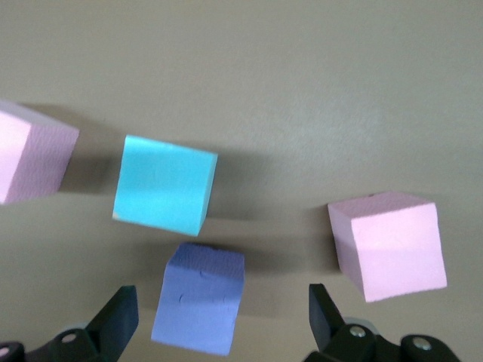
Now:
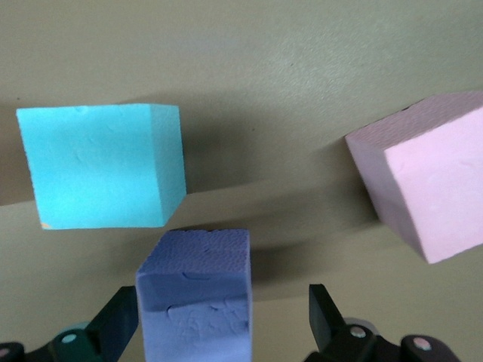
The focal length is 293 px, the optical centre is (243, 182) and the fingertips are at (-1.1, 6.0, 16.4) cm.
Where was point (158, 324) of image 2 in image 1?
[171, 306]
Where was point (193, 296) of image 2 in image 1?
[202, 290]
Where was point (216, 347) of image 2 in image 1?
[208, 333]
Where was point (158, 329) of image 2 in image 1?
[169, 310]
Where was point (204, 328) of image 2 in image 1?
[203, 316]
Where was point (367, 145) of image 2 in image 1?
[341, 213]
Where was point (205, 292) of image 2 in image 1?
[211, 290]
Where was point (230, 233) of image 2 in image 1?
[230, 254]
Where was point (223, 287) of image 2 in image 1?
[225, 289]
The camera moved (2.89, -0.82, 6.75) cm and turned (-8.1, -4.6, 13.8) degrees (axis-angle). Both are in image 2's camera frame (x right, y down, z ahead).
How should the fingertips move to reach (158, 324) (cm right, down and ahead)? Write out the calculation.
Match in image 1: (171, 306)
Lens distortion: small
Corrected for the turn = (171, 306) rotated by (8.1, 4.6, -13.8) degrees = (223, 269)
Shift in x = 223 - 158 = 65 px
Pixels from centre = 223 - 243 = -20 px
Depth = (focal length · move right - pixels from centre · move ahead) / shift = (293 · 2.89 - (-20) · 6.75) / 65 = (846.77 - (-135)) / 65 = 981.77 / 65 = 15.1 cm
Right of the camera = (x - centre x) · depth / focal length = (158 - 243) · 15.1 / 293 = -4.4 cm
Down from the camera = (y - centre y) · depth / focal length = (324 - 182) · 15.1 / 293 = 7.3 cm
Offset = (right, down, depth) - fingertips = (-4.4, 7.3, 15.1) - (-1.1, 6.0, 16.4) = (-3.3, 1.3, -1.3) cm
Between the fingers? maybe
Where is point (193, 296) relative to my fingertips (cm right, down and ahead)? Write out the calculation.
Match in image 1: (202, 290)
Lens distortion: small
Corrected for the turn = (202, 290) rotated by (8.1, 4.6, -13.8) degrees = (248, 248)
Shift in x = 248 - 193 = 55 px
Pixels from centre = 248 - 243 = 5 px
Depth = (focal length · move right - pixels from centre · move ahead) / shift = (293 · 2.89 - 5 · 6.75) / 55 = (846.77 - 33.75) / 55 = 813.02 / 55 = 14.8 cm
Right of the camera = (x - centre x) · depth / focal length = (193 - 243) · 14.8 / 293 = -2.5 cm
Down from the camera = (y - centre y) · depth / focal length = (296 - 182) · 14.8 / 293 = 5.8 cm
Offset = (right, down, depth) - fingertips = (-2.5, 5.8, 14.8) - (-1.1, 6.0, 16.4) = (-1.4, -0.2, -1.6) cm
Between the fingers? yes
